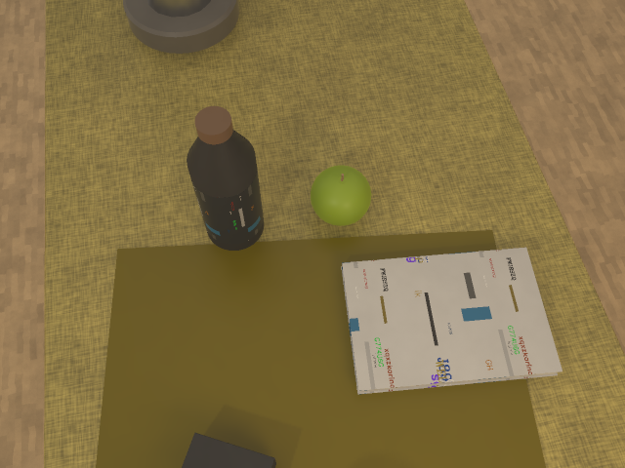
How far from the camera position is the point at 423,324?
0.60 m

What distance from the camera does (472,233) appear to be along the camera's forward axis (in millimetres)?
661

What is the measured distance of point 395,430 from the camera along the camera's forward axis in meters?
0.56

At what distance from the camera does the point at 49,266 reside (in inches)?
25.26

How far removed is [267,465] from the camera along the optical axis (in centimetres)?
51.7

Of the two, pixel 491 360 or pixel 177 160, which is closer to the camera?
pixel 491 360

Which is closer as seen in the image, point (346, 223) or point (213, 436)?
point (213, 436)

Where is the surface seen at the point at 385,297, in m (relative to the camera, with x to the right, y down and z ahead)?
(0.071, 0.063, 0.610)

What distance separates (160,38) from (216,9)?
3.09 inches

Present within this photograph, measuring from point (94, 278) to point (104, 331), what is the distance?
0.06 m

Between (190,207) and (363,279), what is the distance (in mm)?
206

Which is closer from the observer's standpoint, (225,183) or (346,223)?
(225,183)

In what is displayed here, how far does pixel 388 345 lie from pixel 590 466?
20.5cm

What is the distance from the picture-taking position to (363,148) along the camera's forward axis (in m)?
0.71

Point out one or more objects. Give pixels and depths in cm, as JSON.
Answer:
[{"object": "book", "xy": [446, 321], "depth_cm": 59.9}]

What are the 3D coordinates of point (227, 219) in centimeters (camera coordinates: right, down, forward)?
(-8.1, -1.3, 59.1)

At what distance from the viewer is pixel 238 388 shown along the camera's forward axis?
581mm

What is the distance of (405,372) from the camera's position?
1.885 ft
